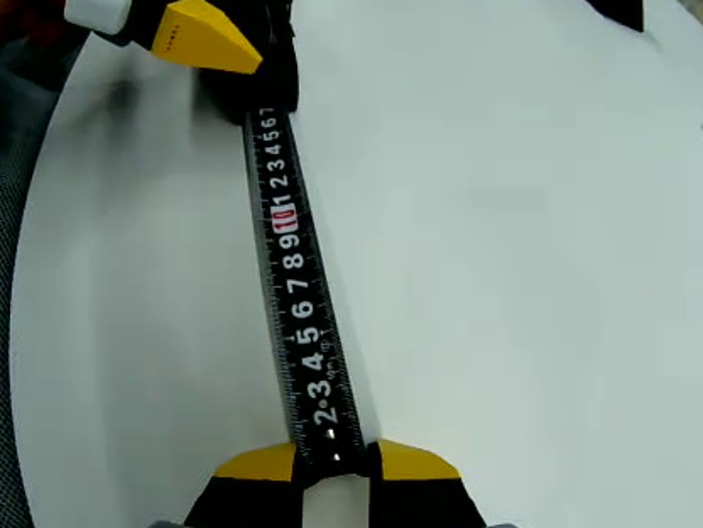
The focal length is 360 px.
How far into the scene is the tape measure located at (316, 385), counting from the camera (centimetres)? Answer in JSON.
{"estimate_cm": 11.2}

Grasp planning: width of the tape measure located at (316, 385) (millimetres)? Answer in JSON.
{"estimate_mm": 23}

